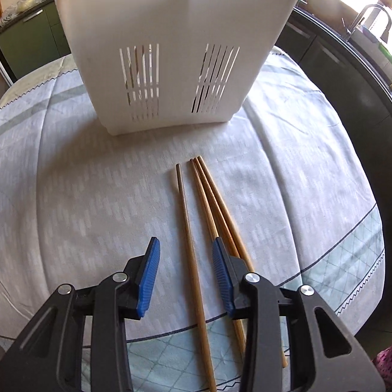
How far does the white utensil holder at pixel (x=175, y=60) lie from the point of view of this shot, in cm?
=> 9.6 cm from the camera.
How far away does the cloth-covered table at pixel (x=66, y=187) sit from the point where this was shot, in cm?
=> Estimated at 14.1 cm.
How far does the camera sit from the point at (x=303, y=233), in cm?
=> Around 16.5 cm.
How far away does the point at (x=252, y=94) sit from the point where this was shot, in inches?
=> About 8.2 in.
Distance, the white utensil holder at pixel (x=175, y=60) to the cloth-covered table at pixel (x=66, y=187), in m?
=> Looks like 0.140 m.
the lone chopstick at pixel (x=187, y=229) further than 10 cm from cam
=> Yes.
